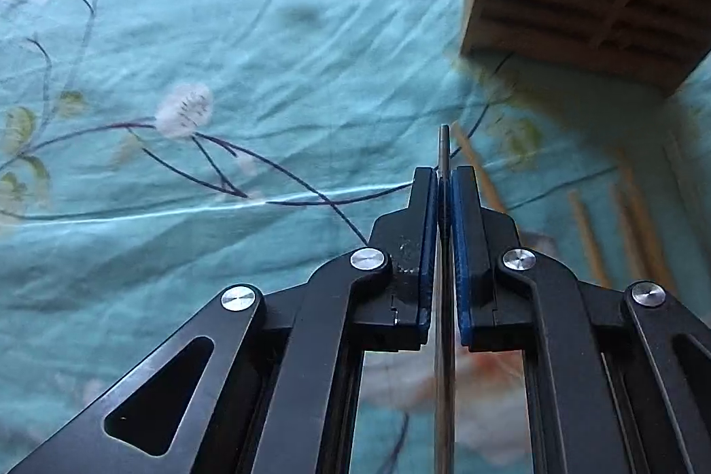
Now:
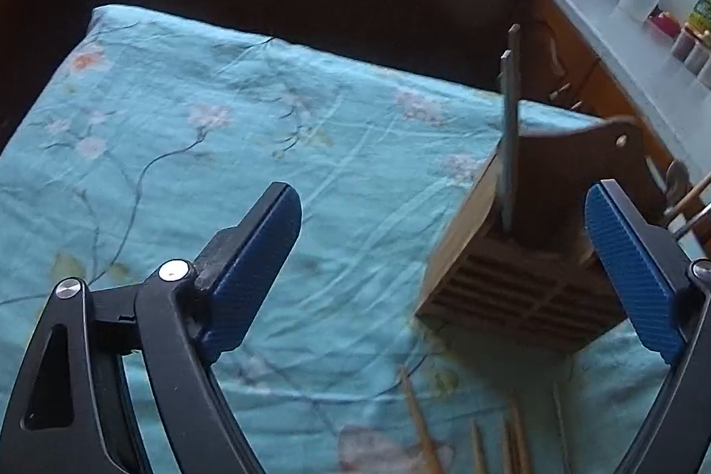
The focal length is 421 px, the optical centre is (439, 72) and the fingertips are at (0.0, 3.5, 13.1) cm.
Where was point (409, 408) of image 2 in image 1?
[477, 185]
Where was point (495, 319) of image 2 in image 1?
[569, 34]
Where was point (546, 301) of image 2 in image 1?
out of view
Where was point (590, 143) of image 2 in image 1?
out of view
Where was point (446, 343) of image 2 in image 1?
[511, 84]
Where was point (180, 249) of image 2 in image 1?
[141, 46]
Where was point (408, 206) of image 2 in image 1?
out of view
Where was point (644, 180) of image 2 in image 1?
out of view
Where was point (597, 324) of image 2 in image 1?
[705, 27]
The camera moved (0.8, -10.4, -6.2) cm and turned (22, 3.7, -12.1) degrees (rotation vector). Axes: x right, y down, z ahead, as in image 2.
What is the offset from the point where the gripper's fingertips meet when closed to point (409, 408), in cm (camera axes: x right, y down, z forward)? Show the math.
Same point in image 1: (477, 185)
Lens distortion: too large to triangulate
Depth ~ 20.7 cm
Right of the camera ~ -1.9 cm
Down from the camera ~ 21.7 cm
From the fingertips = (right, down, depth) - fingertips = (-1.9, 21.7, 20.7) - (0.0, 3.5, 13.1) = (-1.9, 18.2, 7.6) cm
Is that point where the fingertips would close? no
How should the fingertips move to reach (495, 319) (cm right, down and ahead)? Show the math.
Same point in image 1: (569, 34)
Lens distortion: too large to triangulate
Depth ~ 25.8 cm
Right of the camera ~ 4.0 cm
Down from the camera ~ 17.4 cm
From the fingertips = (right, down, depth) - fingertips = (4.0, 17.4, 25.8) - (0.0, 3.5, 13.1) = (4.0, 13.9, 12.7) cm
Is that point where the fingertips would close? no
